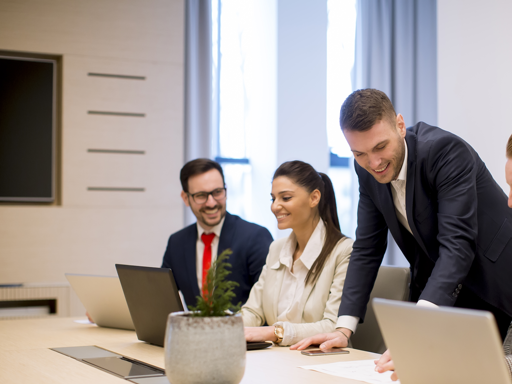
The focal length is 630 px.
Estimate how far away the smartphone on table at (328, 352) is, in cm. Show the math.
Endpoints: (301, 353), (348, 350)
True size ≈ 13.1 cm
Size in the image = √((348 − 301)² + (353 − 350)²) = 47 px
Distance = focal length × true size ÷ size in the image = 630 × 13.1 ÷ 47 = 175.6 cm
